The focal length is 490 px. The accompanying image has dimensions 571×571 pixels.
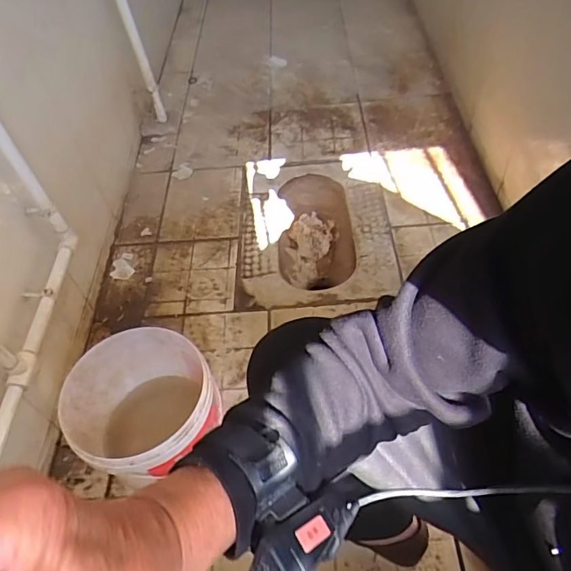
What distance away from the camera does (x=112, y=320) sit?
46.96 inches

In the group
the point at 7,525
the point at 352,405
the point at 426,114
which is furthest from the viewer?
the point at 426,114

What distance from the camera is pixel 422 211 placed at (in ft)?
4.41

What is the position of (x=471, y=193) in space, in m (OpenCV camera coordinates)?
(0.517, -0.255, 1.367)

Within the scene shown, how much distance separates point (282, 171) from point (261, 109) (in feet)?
1.22

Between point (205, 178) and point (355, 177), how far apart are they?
1.505 ft

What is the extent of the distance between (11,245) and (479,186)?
1.17 metres

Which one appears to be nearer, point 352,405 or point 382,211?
point 352,405

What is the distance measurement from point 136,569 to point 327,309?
3.170 feet

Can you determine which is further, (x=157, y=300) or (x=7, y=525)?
(x=157, y=300)

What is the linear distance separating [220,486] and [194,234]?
1.14m

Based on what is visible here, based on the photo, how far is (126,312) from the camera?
1.20 metres

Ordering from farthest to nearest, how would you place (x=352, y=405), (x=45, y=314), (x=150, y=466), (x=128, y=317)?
(x=128, y=317)
(x=45, y=314)
(x=150, y=466)
(x=352, y=405)

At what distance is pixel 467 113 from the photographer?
1.57 m

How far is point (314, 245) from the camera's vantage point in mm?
1464

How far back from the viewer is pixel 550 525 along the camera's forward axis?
0.31 metres

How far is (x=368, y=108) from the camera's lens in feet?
5.50

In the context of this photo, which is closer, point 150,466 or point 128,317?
point 150,466

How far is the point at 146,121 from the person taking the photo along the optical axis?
1.66 m

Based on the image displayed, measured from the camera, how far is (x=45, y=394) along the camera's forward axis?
97.1 centimetres

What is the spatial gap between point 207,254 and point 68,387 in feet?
1.82

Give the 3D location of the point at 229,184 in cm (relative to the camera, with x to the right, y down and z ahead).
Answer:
(-17.0, -30.5, 149.1)

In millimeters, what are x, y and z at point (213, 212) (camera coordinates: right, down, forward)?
(-208, -210, 1415)
